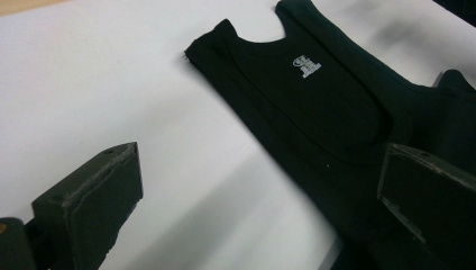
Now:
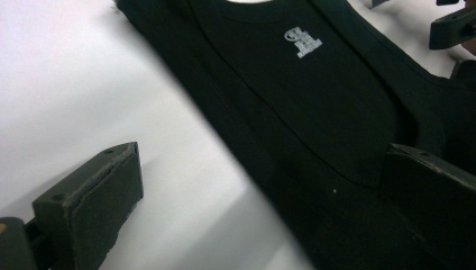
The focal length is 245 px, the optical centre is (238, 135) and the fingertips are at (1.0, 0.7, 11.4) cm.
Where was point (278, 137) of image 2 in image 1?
[289, 132]
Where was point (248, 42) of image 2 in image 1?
[267, 69]
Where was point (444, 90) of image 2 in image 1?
[419, 95]
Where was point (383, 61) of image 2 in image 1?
[371, 76]
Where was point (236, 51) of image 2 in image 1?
[259, 76]
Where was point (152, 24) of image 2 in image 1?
[206, 64]
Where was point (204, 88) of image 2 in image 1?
[240, 102]
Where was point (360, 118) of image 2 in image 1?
[350, 118]
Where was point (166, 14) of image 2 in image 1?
[214, 56]
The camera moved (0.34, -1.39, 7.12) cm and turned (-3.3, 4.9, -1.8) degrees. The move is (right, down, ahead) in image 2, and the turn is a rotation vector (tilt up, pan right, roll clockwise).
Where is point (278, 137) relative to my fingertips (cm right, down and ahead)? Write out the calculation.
In image 1: (289, 132)
Lens distortion: small
With the camera's turn undone = (289, 132) rotated by (3.3, -4.9, 1.8) degrees = (268, 119)
Parallax in y = 119 - 137 = -18 px
Pixels from centre = 119 - 135 = -16 px
Depth = (focal length · move down - pixels from centre · move ahead) / parallax = (245 · (-1.39) - (-16) · 7.12) / (-18) = (-340.55 - (-113.92)) / (-18) = -226.63 / (-18) = 12.6 cm
Right of the camera = (x - centre x) · depth / focal length = (278 - 238) · 12.6 / 245 = 2.1 cm
Down from the camera = (y - centre y) · depth / focal length = (137 - 135) · 12.6 / 245 = 0.1 cm
From the fingertips = (right, down, depth) - fingertips = (2.1, 0.1, 12.6) - (1.0, 0.7, 11.4) = (1.1, -0.6, 1.2) cm
Between the fingers? maybe
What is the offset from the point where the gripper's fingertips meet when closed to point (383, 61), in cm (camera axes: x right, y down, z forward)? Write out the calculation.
In image 1: (371, 76)
Lens distortion: small
With the camera's turn undone = (371, 76) rotated by (3.3, -4.9, 1.8) degrees = (349, 67)
Parallax in x = 349 - 383 = -34 px
Pixels from centre = 349 - 238 = 111 px
Depth = (focal length · move right - pixels from centre · move ahead) / parallax = (245 · 0.34 - 111 · 7.12) / (-34) = (83.3 - 790.32) / (-34) = -707.02 / (-34) = 20.8 cm
Right of the camera ≈ 12.5 cm
Down from the camera ≈ -6.3 cm
From the fingertips = (right, down, depth) - fingertips = (12.5, -6.3, 20.8) - (1.0, 0.7, 11.4) = (11.5, -7.0, 9.4) cm
Between the fingers? no
